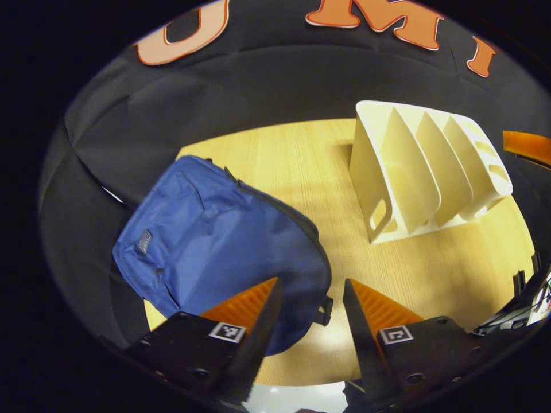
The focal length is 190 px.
How much larger is the depth of pixel (165, 166) than that of the blue schoolbag at (214, 241)? (in millimetres) Return JSON. -> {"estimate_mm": 340}
Estimate the true distance between the light wooden table at (301, 155) and the blue schoolbag at (214, 241). (in millimetres) Return JSON. -> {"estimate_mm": 317}
Could you tell me how far apart pixel (455, 182) and pixel (259, 289) really are? (in millimetres) Return JSON. -> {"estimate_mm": 330}
